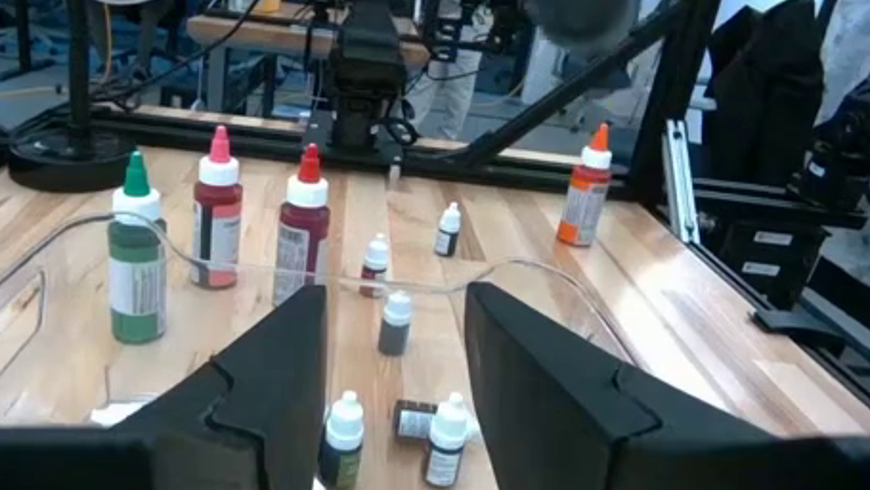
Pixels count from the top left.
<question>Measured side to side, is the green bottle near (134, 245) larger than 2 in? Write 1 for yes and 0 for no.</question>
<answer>0</answer>
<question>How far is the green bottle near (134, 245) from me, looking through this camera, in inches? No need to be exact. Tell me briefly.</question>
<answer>Measured from the camera, the green bottle near (134, 245) is 15 in away.</answer>
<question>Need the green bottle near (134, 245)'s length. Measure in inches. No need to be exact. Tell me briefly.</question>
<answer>End to end, the green bottle near (134, 245) spans about 5 in.</answer>
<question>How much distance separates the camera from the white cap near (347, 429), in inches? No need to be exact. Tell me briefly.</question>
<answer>The white cap near (347, 429) sits 12 in from the camera.</answer>
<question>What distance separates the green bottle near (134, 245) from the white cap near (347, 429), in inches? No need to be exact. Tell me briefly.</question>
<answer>Going straight from the green bottle near (134, 245) to the white cap near (347, 429) covers 7 in.</answer>
